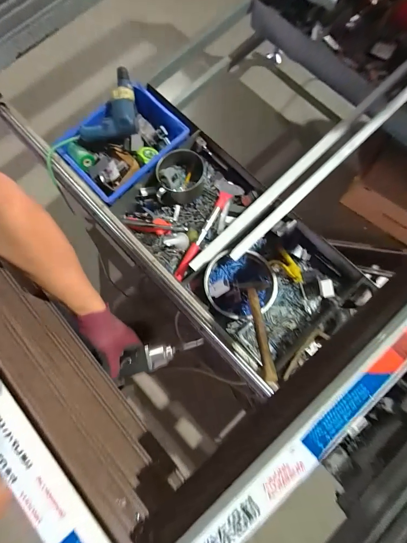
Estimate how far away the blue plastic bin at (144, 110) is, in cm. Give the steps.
Edges: (80, 178), (163, 105)
True size ≈ 34.7 cm
Size in pixels = √((163 - 80)² + (178 - 105)²) = 111 px
Focal length ≈ 260 px
Distance from the camera = focal length × true size / size in pixels = 260 × 34.7 / 111 = 81.3 cm
